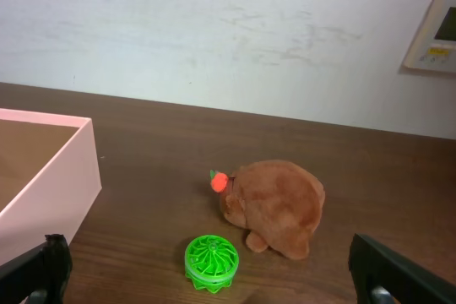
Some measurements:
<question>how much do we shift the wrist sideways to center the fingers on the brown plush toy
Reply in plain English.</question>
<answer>I'd say 69 mm to the right.</answer>
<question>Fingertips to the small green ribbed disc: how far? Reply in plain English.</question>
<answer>The fingertips are 174 mm from the small green ribbed disc.</answer>
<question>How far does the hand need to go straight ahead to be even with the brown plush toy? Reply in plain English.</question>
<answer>The brown plush toy: 164 mm.</answer>
